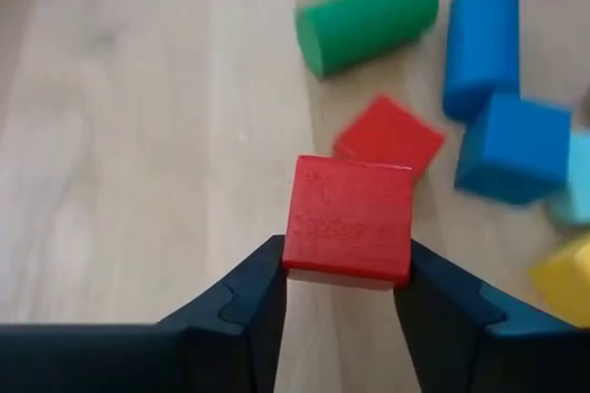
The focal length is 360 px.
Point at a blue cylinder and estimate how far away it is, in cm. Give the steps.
Location: (481, 48)
Edges: (446, 56), (518, 56)
Span in the image = 518 - 446 = 72 px
True span ≈ 2.8 cm
Distance from the camera = focal length · true span / span in the image = 360 · 2.8 / 72 = 14.0 cm
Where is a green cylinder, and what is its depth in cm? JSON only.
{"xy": [367, 27], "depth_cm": 15.8}
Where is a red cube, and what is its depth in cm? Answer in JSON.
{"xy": [348, 218], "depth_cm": 8.7}
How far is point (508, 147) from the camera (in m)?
0.128
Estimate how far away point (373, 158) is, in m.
0.127
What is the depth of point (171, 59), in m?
0.179
